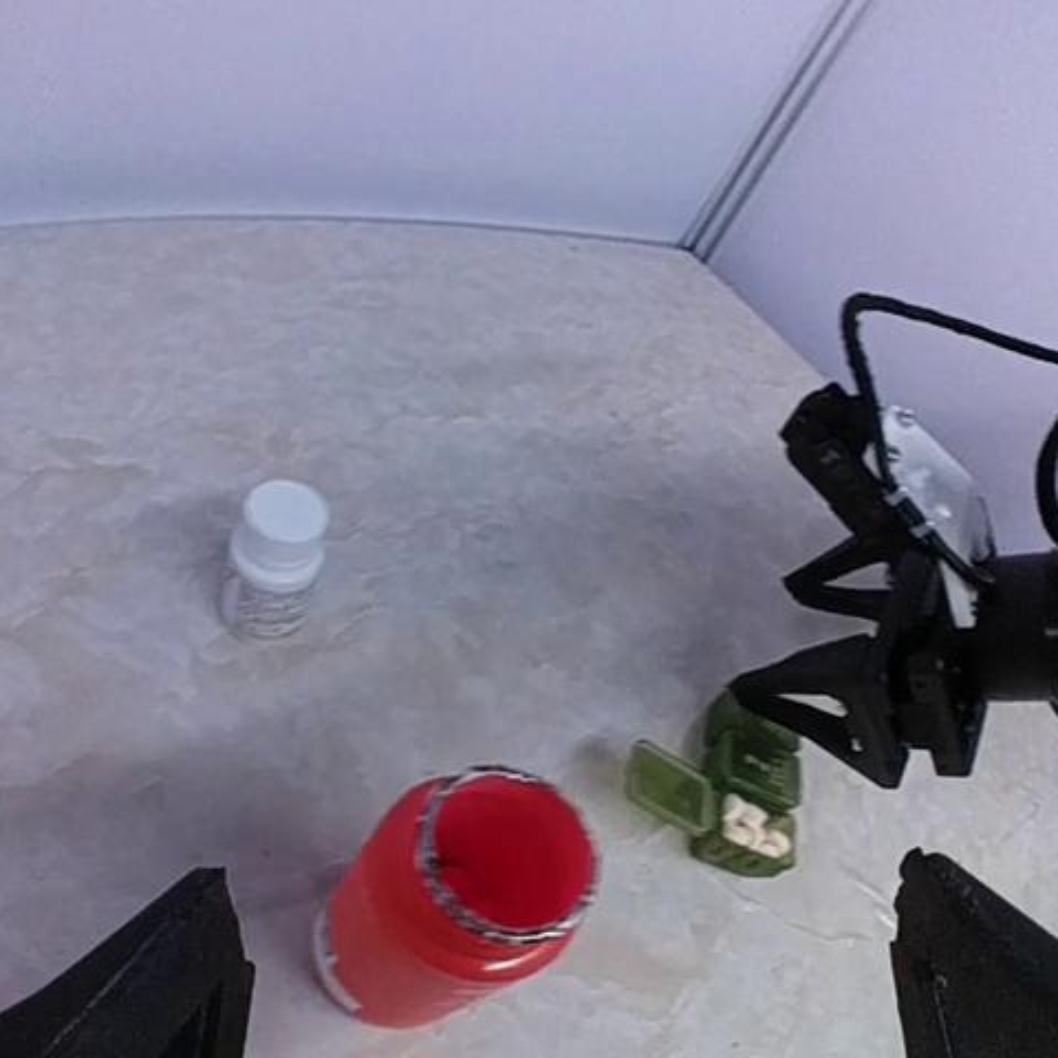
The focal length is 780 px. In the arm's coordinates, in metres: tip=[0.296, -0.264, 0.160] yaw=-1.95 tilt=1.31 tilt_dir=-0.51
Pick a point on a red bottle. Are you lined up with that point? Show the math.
Red bottle: at (430, 909)
Where the gripper would land if lowered vertically: (339, 1050)
Error right in the image ≈ -0.002 m
Error up in the image ≈ 0.019 m
Image right, in the arm's axes = (cos(yaw), sin(yaw)) = (cos(-1.95), sin(-1.95)) = (-0.370, -0.929)
Image up, in the arm's axes = (-sin(yaw), cos(yaw)) = (0.929, -0.370)
Move = error right × image right + error up × image up = -0.002 × (-0.370, -0.929) + 0.019 × (0.929, -0.370) = (0.018, -0.005) m
Target = tip + move = (0.296, -0.264) + (0.018, -0.005) = (0.314, -0.269) m
Distance to move = √(0.018² + (-0.005)²) = 0.019 m
Lined up (within 0.02 m)? 0.019 < 0.02, so yes
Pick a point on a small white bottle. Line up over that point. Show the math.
Small white bottle: at (274, 552)
Where the gripper would land if lowered vertically: (339, 1050)
Error right in the image ≈ -0.054 m
Error up in the image ≈ 0.140 m
Image right, in the arm's axes = (cos(yaw), sin(yaw)) = (cos(-1.95), sin(-1.95)) = (-0.370, -0.929)
Image up, in the arm's axes = (-sin(yaw), cos(yaw)) = (0.929, -0.370)
Move = error right × image right + error up × image up = -0.054 × (-0.370, -0.929) + 0.140 × (0.929, -0.370) = (0.150, -0.002) m
Target = tip + move = (0.296, -0.264) + (0.150, -0.002) = (0.446, -0.266) m
Distance to move = √(0.150² + (-0.002)²) = 0.150 m
Lined up before moving (within 0.02 m)? 0.150 ≥ 0.02, so no
